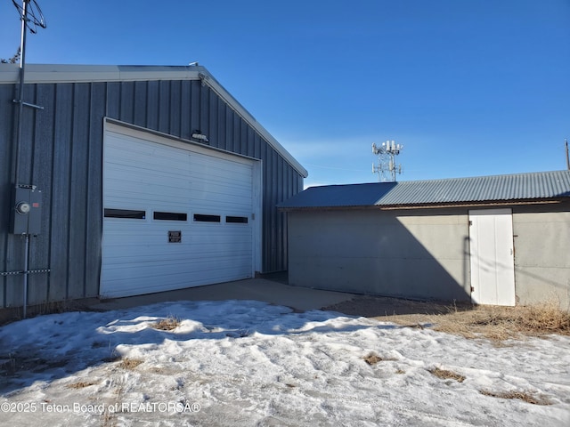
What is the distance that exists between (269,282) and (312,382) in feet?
27.2

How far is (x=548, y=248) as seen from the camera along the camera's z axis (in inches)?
337

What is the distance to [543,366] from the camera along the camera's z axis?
15.4 feet

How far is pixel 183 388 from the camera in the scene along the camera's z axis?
404 cm

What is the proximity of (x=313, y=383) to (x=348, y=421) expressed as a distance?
0.86 m

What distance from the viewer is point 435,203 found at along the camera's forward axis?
9641 mm

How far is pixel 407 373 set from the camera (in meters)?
4.45

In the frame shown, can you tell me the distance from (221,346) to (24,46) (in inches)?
253

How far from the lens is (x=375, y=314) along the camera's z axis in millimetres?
7988

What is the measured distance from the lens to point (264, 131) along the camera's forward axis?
13641 mm

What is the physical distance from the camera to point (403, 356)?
16.6 ft

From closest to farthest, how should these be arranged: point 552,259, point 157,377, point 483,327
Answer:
point 157,377 < point 483,327 < point 552,259

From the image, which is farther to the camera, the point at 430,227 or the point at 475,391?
the point at 430,227

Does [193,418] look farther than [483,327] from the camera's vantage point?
No

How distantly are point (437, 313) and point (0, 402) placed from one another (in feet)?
23.8

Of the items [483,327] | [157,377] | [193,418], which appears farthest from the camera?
[483,327]

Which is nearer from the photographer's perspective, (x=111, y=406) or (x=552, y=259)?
(x=111, y=406)

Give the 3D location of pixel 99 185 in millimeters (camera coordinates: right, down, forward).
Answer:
(-3997, -604, 8578)

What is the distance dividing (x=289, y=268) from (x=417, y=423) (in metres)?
8.83

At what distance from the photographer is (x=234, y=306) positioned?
330 inches

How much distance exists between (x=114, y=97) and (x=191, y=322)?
545cm

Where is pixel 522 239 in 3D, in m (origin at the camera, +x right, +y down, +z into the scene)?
(5.26, 0.58, 8.83)

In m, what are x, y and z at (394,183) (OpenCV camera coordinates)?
(3.33, -0.91, 12.16)
